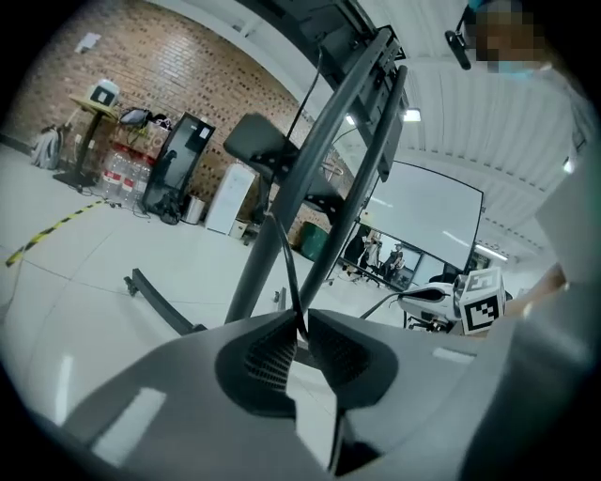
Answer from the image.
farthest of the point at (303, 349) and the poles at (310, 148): The point at (303, 349)
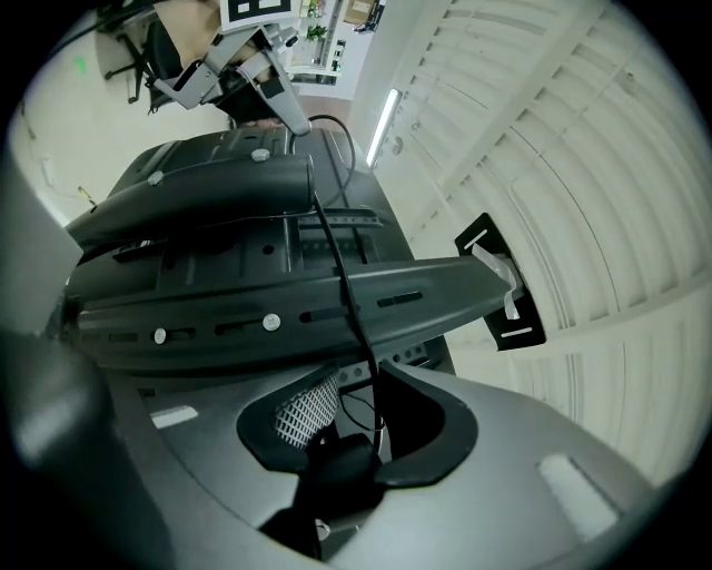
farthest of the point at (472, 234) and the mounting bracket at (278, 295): The point at (472, 234)
